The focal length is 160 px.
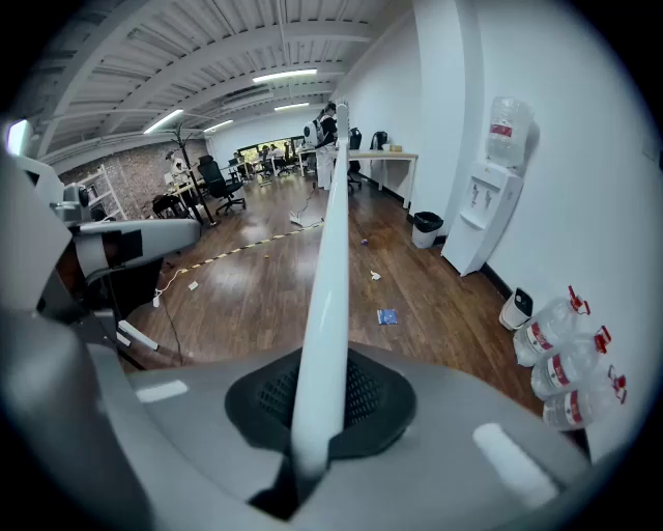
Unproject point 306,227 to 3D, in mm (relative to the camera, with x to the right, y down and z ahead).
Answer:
(-267, -418, 1871)

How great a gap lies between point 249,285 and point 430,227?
1.639m

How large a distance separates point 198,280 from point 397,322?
1.825 metres

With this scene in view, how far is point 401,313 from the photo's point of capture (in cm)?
92.9

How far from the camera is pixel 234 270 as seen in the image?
1.399 meters

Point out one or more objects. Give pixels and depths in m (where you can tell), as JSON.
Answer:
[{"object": "blue scrap", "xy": [387, 316], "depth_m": 0.926}, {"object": "pole", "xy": [326, 271]}, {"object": "white scrap", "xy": [374, 275], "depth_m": 1.201}]

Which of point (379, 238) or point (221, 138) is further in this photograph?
point (221, 138)

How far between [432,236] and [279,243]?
155.4 centimetres

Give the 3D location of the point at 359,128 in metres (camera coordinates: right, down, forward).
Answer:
(0.730, -3.050, 2.885)

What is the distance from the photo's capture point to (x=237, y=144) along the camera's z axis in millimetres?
5190

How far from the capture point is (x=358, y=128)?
293.2 centimetres

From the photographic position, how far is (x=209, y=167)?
90.55 inches

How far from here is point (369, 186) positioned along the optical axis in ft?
9.861

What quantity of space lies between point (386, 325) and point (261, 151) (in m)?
6.391

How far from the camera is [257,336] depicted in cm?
89.2

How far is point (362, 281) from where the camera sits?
116.3 centimetres

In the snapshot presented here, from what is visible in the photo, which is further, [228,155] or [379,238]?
[228,155]

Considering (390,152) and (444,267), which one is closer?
(444,267)
